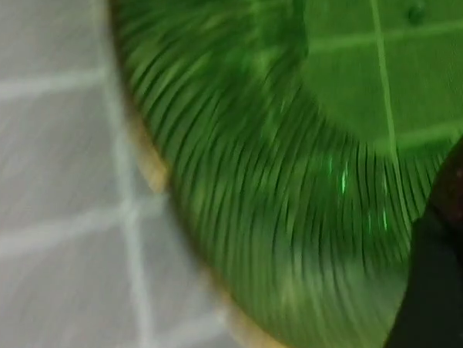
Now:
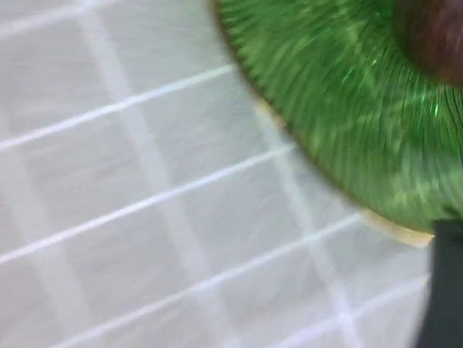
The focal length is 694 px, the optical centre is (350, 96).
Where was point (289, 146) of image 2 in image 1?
[149, 205]
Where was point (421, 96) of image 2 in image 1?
[329, 159]
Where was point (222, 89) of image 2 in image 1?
[76, 105]
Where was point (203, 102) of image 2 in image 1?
[44, 120]
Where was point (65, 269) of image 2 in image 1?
out of view
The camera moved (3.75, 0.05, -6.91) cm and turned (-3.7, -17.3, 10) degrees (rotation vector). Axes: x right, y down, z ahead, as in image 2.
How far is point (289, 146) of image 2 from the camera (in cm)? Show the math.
In image 1: (149, 205)
Lens distortion: small
Without the rotation = (149, 205) rotated by (3.7, 17.3, -10) degrees = (381, 170)
Disparity in x = 381 - 289 = 92 px
Pixels from centre = 381 - 350 = 31 px
Depth = (focal length * move right - pixels from centre * move ahead) / disparity = (694 * 3.75 - 31 * (-6.91)) / 92 = (2602.5 - (-214.21)) / 92 = 2816.71 / 92 = 30.6 cm
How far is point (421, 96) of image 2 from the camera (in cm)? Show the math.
In image 1: (329, 159)
Lens distortion: small
Without the rotation = (329, 159) rotated by (3.7, 17.3, -10) degrees = (550, 99)
Disparity in x = 550 - 421 = 129 px
Pixels from centre = 550 - 350 = 200 px
Depth = (focal length * move right - pixels from centre * move ahead) / disparity = (694 * 3.75 - 200 * (-6.91)) / 129 = (2602.5 - (-1382)) / 129 = 3984.5 / 129 = 30.9 cm
